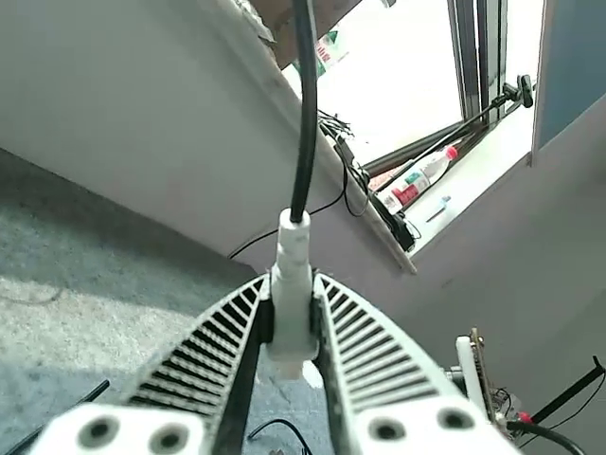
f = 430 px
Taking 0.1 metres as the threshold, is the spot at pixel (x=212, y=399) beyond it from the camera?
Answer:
no
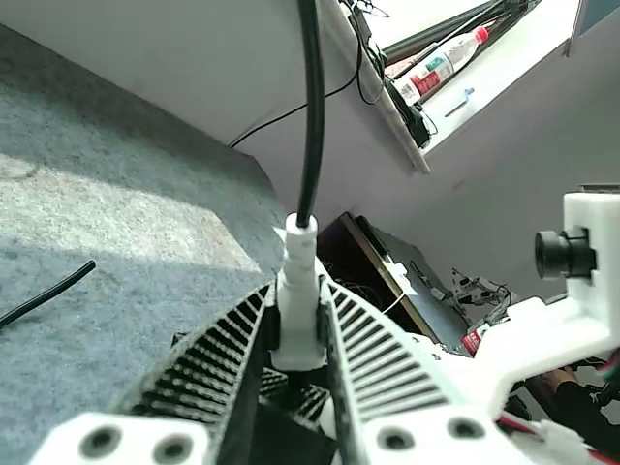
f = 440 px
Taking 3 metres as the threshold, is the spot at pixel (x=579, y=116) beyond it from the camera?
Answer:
no
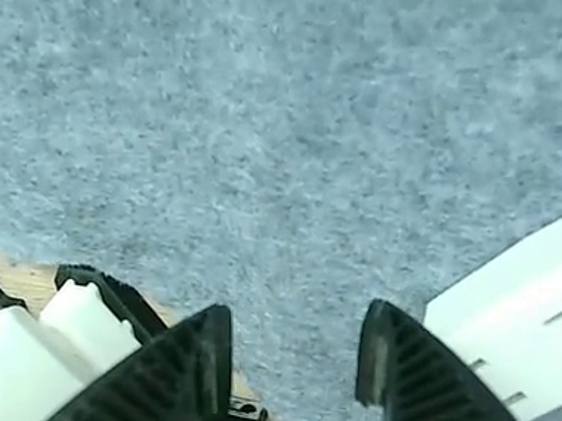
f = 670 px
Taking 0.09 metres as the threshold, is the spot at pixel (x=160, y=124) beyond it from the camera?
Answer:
yes
